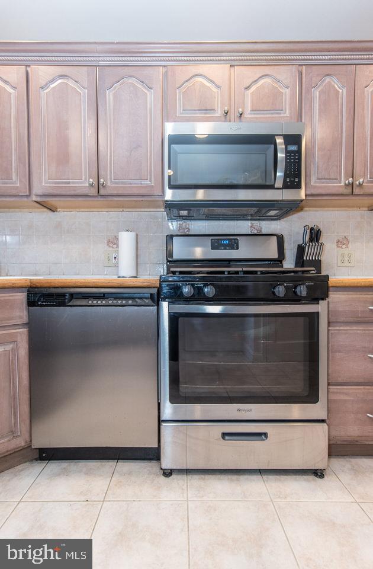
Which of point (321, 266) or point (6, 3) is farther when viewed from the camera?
point (321, 266)

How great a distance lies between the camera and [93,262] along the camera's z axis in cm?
214

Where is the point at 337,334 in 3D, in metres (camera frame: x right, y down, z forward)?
(0.75, 0.25, 1.59)

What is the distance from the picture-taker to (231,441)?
59.8 inches

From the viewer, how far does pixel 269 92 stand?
176cm

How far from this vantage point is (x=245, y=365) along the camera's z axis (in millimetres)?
1529

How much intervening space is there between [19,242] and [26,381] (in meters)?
0.99

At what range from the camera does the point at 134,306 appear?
61.8 inches

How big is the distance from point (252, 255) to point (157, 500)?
140 centimetres

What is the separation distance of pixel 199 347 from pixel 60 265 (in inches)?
46.3

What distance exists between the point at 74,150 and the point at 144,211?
0.56 metres

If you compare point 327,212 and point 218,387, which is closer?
point 218,387

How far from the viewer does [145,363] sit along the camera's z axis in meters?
1.57

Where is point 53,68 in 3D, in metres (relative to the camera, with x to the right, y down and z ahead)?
(-0.73, -1.19, 1.75)

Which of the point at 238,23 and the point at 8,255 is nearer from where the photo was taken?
the point at 238,23

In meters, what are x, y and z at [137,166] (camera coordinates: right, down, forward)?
(-0.27, -0.66, 1.78)

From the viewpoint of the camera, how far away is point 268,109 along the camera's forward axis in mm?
1761

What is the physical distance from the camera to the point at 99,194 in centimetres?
181

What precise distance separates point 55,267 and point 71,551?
5.08 ft

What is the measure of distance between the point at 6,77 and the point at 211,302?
1.66 metres

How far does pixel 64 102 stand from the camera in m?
1.76
